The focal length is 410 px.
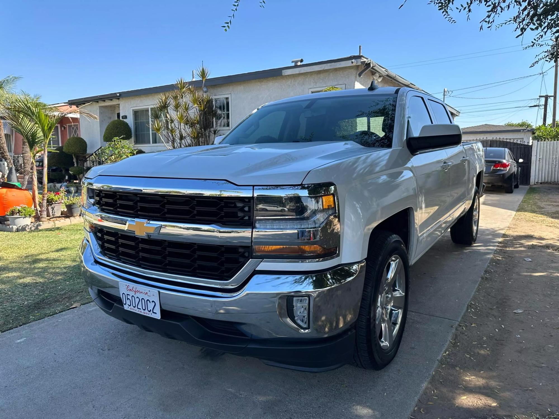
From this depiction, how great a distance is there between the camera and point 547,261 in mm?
5410

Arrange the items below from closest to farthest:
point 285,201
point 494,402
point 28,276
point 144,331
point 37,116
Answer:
point 285,201, point 494,402, point 144,331, point 28,276, point 37,116

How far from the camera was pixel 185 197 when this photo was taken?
87.6 inches

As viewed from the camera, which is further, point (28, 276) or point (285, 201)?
point (28, 276)

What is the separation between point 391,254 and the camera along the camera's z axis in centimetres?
269

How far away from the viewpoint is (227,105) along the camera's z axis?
14.2 m

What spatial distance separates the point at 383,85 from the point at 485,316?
1101 centimetres

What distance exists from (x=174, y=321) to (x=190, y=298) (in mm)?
228

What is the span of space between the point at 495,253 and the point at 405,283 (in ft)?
11.5

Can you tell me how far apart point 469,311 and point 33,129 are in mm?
7918

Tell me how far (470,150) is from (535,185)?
13.8 metres

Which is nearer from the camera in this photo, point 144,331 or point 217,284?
point 217,284

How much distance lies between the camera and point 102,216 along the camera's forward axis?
2.66m

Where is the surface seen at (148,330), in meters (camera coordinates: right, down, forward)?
(-0.80, 0.74, 2.52)

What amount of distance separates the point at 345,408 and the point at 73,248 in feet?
16.8

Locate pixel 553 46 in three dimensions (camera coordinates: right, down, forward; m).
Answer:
(4.30, -2.56, 6.46)

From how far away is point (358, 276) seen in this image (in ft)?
7.32

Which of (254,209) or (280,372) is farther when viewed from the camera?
(280,372)

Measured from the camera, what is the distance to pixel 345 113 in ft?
11.6

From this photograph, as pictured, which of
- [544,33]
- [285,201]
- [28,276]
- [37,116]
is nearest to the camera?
[285,201]

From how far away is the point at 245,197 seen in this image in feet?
6.82

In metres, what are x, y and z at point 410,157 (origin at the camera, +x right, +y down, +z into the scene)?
(1.02, -0.41, 3.21)

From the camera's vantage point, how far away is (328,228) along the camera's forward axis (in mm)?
2086
